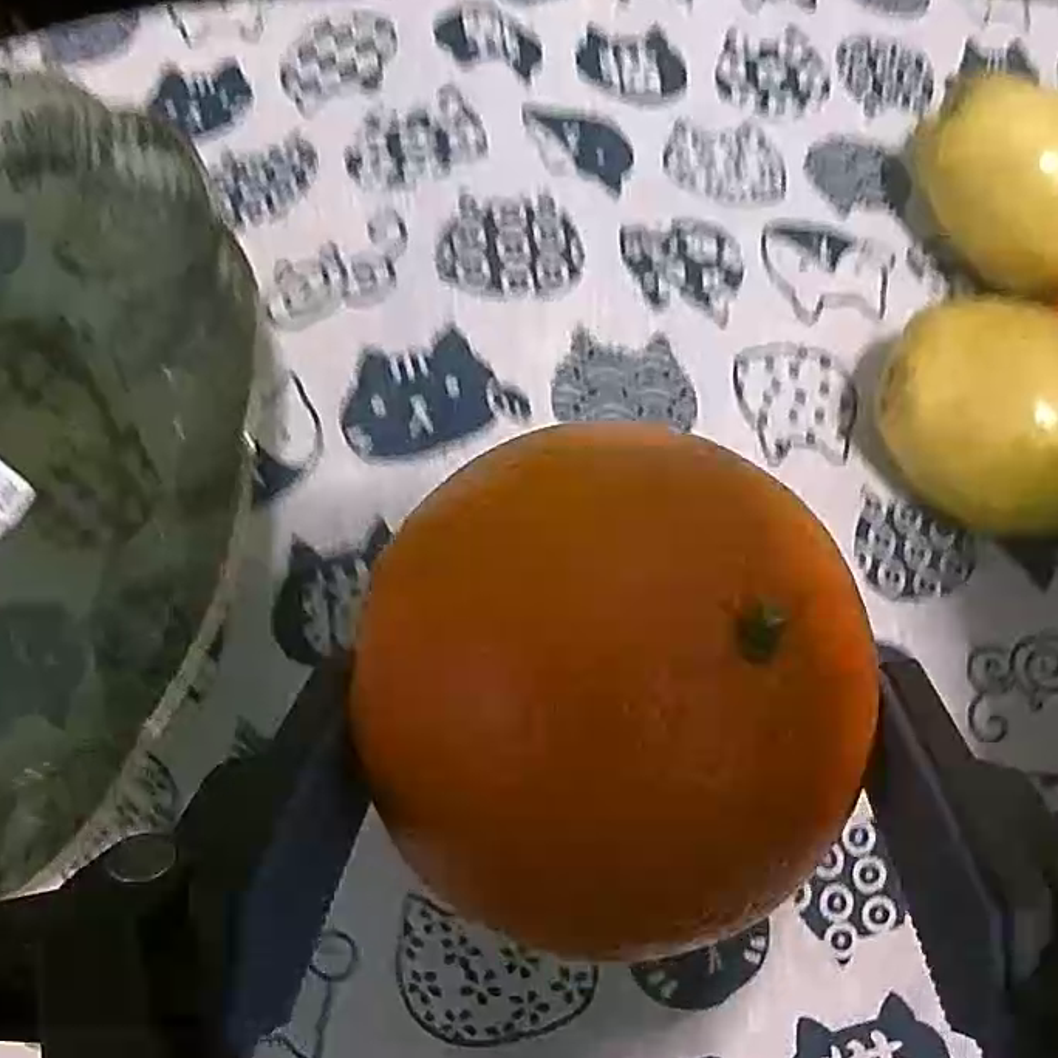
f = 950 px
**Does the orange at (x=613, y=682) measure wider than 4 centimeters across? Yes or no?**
yes

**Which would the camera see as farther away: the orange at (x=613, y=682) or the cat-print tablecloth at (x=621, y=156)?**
the cat-print tablecloth

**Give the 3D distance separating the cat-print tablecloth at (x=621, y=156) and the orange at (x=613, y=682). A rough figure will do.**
23 centimeters

